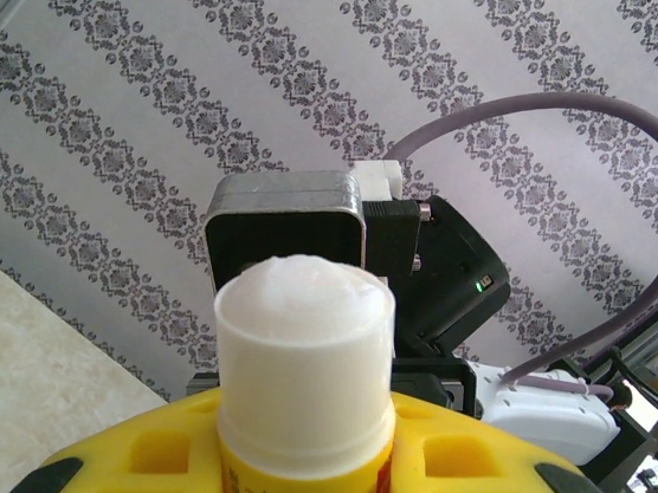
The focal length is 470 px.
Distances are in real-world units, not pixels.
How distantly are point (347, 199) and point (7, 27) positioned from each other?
69.1cm

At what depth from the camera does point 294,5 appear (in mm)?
612

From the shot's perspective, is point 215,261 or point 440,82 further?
point 440,82

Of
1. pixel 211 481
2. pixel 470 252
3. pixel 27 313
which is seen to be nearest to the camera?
pixel 211 481

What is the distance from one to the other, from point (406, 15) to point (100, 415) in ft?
2.15

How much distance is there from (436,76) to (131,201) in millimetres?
470

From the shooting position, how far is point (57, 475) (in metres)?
0.06

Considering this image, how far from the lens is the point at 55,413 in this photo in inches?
20.41

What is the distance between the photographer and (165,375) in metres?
0.74

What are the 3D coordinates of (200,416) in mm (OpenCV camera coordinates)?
(-22, 29, 77)

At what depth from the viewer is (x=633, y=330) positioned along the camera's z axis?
30.82 inches

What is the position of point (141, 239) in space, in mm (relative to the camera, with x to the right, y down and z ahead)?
(-282, -11, 683)

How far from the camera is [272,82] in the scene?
2.091 feet

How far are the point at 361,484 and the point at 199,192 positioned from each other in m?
0.65

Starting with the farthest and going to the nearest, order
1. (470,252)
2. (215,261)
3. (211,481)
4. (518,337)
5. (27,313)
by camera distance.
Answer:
(518,337), (27,313), (470,252), (215,261), (211,481)

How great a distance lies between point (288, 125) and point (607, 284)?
56.8 centimetres

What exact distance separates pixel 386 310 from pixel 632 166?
798mm

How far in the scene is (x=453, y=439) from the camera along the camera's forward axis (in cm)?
7.4

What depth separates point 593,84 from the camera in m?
0.67

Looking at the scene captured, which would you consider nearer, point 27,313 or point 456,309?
point 456,309

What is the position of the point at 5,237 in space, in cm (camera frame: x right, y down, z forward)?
(-48.2, -1.4, 66.2)

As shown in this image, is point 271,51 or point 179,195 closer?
point 271,51

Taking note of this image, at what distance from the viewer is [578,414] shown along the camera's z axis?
1.180 feet
